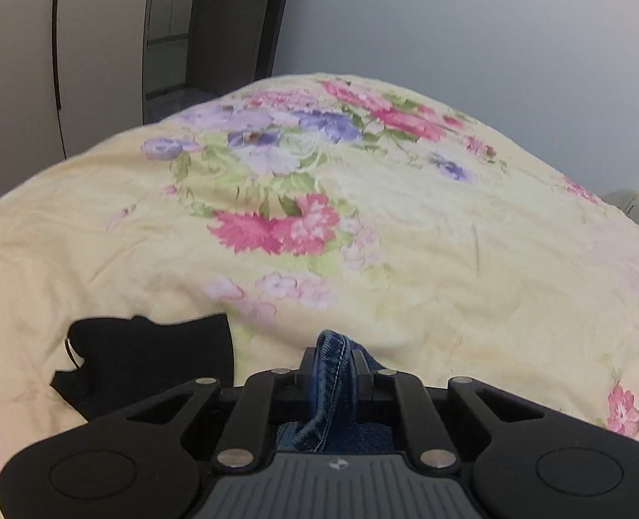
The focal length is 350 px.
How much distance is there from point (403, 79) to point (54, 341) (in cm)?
194.3

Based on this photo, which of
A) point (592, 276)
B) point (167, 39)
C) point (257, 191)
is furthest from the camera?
point (167, 39)

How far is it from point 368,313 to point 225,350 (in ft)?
0.356

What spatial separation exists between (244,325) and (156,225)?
0.120m

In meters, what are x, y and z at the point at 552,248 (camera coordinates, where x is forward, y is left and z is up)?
(0.398, -0.319, 0.018)

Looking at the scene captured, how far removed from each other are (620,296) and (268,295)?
49.9 cm

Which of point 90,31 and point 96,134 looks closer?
point 90,31

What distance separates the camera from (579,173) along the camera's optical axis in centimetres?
142.4

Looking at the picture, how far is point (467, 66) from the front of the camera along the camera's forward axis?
1472 millimetres

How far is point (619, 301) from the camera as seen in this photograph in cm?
35.6

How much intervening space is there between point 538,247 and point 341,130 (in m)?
0.320

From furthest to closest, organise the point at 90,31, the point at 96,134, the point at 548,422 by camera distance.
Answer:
the point at 96,134 → the point at 90,31 → the point at 548,422

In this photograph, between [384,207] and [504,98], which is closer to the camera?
[384,207]

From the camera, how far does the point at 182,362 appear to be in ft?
0.657

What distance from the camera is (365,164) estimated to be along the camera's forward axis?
42.1cm

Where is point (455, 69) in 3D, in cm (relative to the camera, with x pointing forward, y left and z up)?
(151.4, -69.4, 100.8)

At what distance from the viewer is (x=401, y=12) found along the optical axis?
1.471 metres

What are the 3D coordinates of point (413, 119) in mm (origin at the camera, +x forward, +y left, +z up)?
(609, -176, 272)

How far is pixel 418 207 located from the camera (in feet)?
1.246

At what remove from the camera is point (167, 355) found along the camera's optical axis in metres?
0.200

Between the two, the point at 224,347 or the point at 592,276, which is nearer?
the point at 224,347

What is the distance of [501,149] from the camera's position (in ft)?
2.098

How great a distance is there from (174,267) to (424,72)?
1.826 meters
